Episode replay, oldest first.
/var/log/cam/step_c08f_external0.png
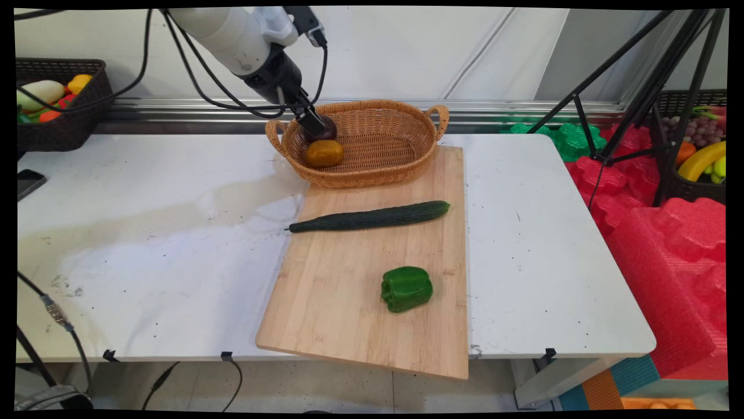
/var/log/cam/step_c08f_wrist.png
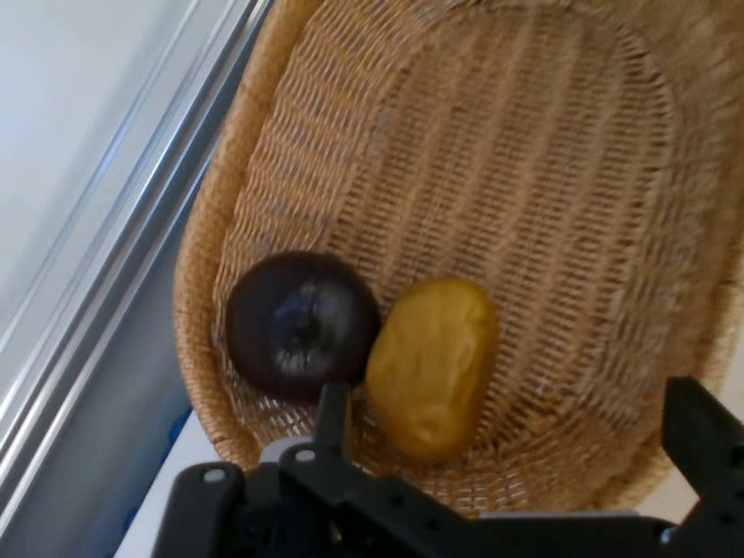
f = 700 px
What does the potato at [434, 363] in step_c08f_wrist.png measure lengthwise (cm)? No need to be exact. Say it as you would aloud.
nine centimetres
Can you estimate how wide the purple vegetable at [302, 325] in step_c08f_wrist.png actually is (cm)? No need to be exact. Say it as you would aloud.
eight centimetres
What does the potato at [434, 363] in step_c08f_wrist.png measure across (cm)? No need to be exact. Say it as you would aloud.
six centimetres
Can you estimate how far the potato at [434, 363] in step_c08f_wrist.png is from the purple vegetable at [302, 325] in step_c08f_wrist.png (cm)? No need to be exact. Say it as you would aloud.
seven centimetres
